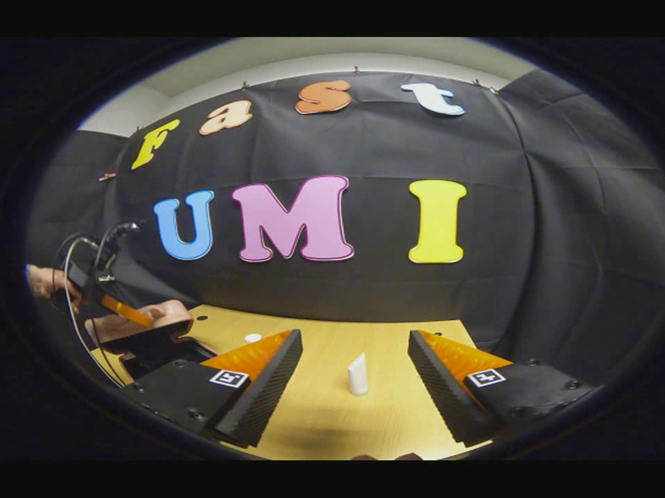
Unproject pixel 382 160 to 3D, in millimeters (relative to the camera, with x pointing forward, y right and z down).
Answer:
(534, 135, -289)

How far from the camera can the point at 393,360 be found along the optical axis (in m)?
0.470

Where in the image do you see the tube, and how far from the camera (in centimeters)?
(358,374), 31.7 centimeters

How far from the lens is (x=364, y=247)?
23.70 inches

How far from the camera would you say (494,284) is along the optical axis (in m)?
0.544

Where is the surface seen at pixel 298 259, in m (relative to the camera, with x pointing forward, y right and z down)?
(0.644, -0.104, 0.036)

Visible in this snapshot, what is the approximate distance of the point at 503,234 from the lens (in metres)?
0.504

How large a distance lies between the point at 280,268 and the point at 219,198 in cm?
36.2

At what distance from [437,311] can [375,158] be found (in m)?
0.585

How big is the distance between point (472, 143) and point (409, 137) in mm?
221

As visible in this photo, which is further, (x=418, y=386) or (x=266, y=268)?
(x=266, y=268)

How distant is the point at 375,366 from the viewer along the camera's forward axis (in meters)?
0.452

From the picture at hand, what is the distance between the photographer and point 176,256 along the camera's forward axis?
2.222ft

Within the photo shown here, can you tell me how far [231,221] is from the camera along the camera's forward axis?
0.649m

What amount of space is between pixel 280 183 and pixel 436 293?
62.2cm

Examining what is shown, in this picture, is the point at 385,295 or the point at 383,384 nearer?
the point at 383,384

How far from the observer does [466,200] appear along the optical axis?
512 millimetres

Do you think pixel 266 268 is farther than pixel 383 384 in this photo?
Yes
